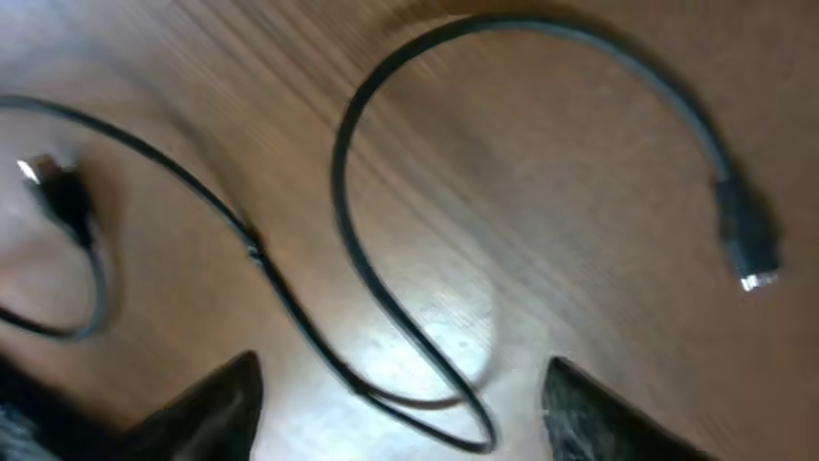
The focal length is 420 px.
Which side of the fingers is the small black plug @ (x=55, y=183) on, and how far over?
18.6 cm left
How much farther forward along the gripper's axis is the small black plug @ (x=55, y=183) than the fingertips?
13.4 cm
